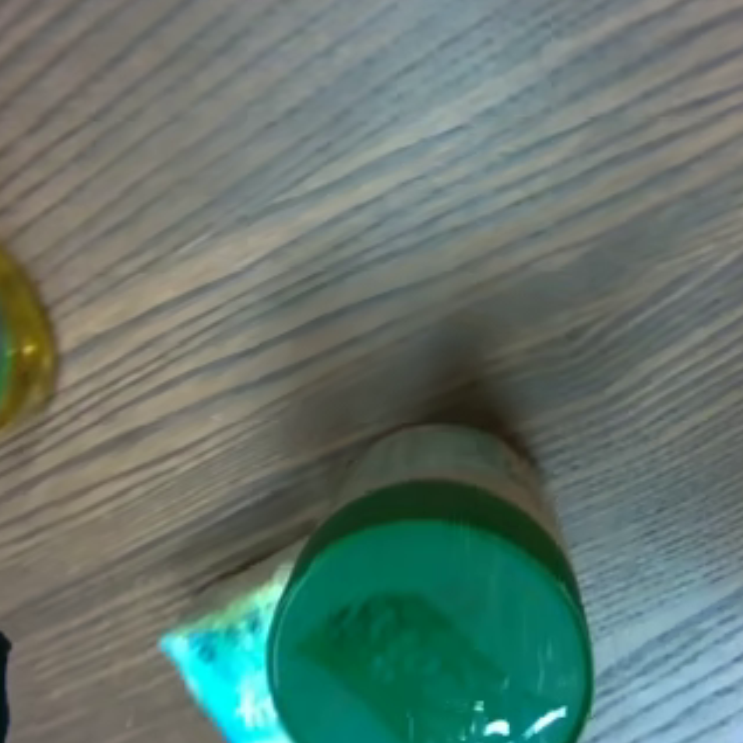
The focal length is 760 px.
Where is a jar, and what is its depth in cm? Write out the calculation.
Pixel: (428, 655)
Edge pixels: (274, 616), (585, 616)
Size in pixels = 585 − 274 = 311 px
True size ≈ 6.0 cm
Depth = focal length × true size ÷ size in pixels = 760 × 6.0 ÷ 311 = 14.7 cm
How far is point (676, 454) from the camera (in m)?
0.222
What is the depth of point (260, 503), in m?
0.236
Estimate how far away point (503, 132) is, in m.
0.210
